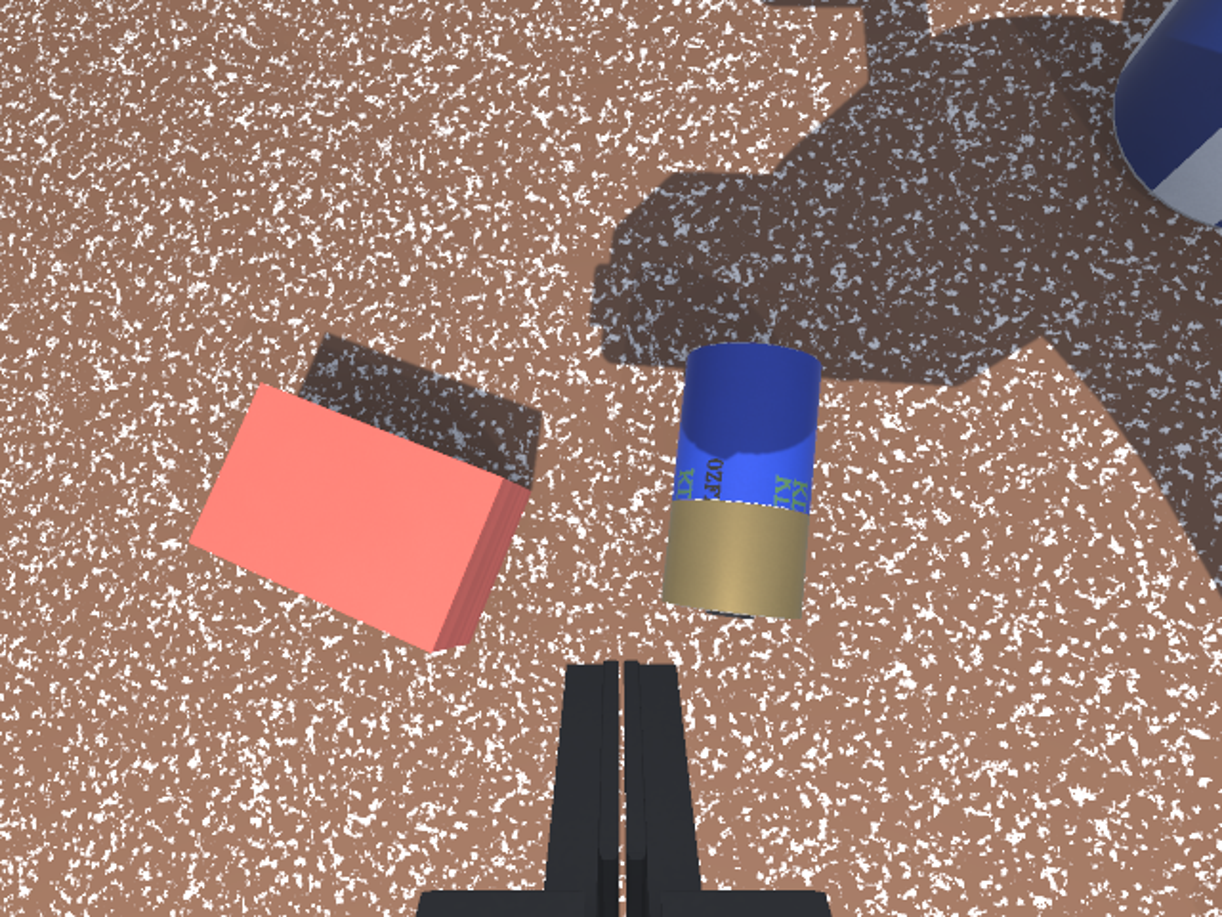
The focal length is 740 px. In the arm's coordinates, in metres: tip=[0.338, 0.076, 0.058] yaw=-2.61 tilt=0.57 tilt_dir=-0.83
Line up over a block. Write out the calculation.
Block: at (361, 520)
Where the gripper would land: (669, 639)
Error right in the image ≈ -0.073 m
Error up in the image ≈ 0.030 m
Image right, in the arm's axes = (cos(yaw), sin(yaw)) = (cos(-2.61), sin(-2.61)) = (-0.862, -0.507)
Image up, in the arm's axes = (-sin(yaw), cos(yaw)) = (0.507, -0.862)
Move = error right × image right + error up × image up = -0.073 × (-0.862, -0.507) + 0.030 × (0.507, -0.862) = (0.078, 0.011) m
Goal = tip + move = (0.338, 0.076) + (0.078, 0.011) = (0.416, 0.087) m
Distance to move = √(0.078² + 0.011²) = 0.079 m
Lined up already (within 0.02 m)? 0.079 ≥ 0.02, so no
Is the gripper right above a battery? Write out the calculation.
Battery: at (743, 482)
Where the gripper would land: (669, 639)
Error right in the image ≈ 0.019 m
Error up in the image ≈ 0.036 m
Image right, in the arm's axes = (cos(yaw), sin(yaw)) = (cos(-2.61), sin(-2.61)) = (-0.862, -0.507)
Image up, in the arm's axes = (-sin(yaw), cos(yaw)) = (0.507, -0.862)
Move = error right × image right + error up × image up = 0.019 × (-0.862, -0.507) + 0.036 × (0.507, -0.862) = (0.002, -0.041) m
Goal = tip + move = (0.338, 0.076) + (0.002, -0.041) = (0.340, 0.035) m
Distance to move = √(0.002² + (-0.041)²) = 0.041 m
Lined up (within 0.02 m)? 0.041 ≥ 0.02, so no
